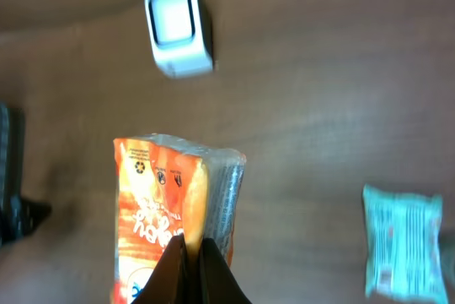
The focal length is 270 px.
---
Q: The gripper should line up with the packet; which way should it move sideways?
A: right
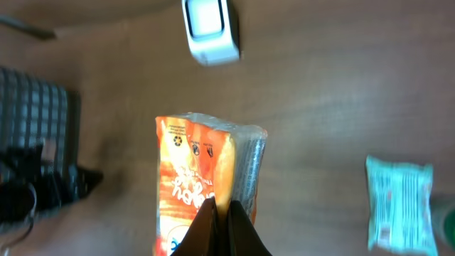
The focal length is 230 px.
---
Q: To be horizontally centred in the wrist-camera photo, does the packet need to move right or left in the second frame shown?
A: left
